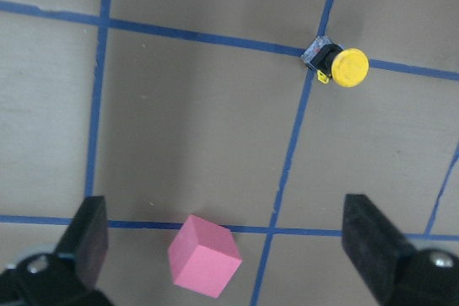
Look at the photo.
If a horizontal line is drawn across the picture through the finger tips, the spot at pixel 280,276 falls below it.
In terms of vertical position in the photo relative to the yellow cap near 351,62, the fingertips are further down.
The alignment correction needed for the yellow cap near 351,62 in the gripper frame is 0.134 meters to the right and 0.033 meters up.
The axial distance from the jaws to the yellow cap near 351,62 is 0.239 meters.
